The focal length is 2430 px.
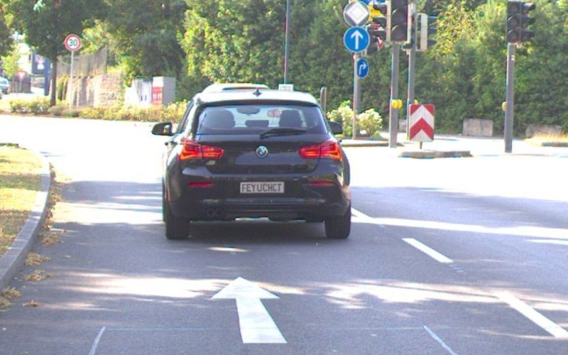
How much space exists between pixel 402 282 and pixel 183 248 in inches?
150

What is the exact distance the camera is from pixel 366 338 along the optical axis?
14732mm

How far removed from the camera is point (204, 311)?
16241 millimetres

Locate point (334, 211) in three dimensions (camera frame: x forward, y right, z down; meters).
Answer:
(22.48, 0.47, 0.31)

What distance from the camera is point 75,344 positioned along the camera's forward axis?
14.1 metres

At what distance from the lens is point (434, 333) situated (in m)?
14.8

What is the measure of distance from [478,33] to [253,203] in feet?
181

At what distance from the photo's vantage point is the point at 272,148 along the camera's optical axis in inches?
891

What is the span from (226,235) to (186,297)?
6591 mm

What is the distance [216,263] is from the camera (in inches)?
800

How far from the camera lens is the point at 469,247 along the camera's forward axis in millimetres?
22273

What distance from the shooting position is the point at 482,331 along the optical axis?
49.6 feet

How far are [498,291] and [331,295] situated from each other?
1.29 metres

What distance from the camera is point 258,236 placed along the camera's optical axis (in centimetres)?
2392

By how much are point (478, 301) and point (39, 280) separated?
360cm

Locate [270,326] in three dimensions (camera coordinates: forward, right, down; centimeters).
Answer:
(1524, -8, 92)

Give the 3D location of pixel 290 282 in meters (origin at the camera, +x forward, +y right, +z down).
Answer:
(18.76, 0.05, 0.80)

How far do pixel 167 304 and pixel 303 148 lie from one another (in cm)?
595
